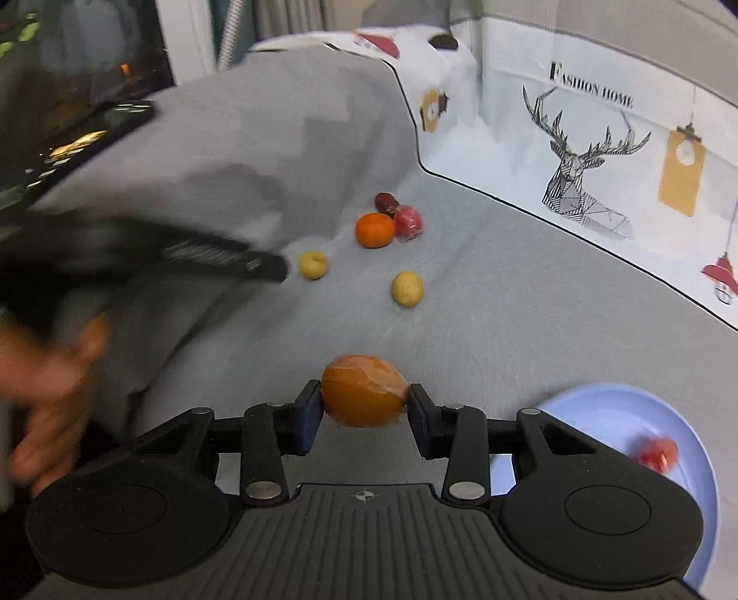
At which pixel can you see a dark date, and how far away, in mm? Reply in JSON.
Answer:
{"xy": [385, 201], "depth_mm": 348}

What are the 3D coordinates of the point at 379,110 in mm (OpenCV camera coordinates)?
(14, -205, 317)

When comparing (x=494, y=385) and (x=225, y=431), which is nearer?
(x=225, y=431)

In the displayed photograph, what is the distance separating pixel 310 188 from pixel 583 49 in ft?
1.386

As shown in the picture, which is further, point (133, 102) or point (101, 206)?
point (133, 102)

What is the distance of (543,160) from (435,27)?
0.311 meters

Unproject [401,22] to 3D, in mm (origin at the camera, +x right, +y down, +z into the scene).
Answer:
(67, -544, 489)

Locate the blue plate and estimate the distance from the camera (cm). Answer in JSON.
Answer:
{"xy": [599, 415], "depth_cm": 19.0}

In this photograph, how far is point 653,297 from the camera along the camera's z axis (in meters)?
0.262

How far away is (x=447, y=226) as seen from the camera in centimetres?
34.3

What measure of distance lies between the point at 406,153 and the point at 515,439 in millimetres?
360

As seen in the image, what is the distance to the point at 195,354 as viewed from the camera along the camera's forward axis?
9.84 inches

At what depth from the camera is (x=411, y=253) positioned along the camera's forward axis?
1.048ft

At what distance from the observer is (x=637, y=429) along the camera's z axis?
0.588 feet

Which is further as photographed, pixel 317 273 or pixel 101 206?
pixel 317 273

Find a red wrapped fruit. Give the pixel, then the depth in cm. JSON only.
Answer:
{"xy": [408, 221], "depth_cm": 31.8}

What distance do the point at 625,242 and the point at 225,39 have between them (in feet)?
2.373

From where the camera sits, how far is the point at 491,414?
0.214m

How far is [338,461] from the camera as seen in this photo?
0.199 m

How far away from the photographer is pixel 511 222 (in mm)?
342

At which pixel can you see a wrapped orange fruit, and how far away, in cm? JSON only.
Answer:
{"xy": [364, 390], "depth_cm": 12.7}
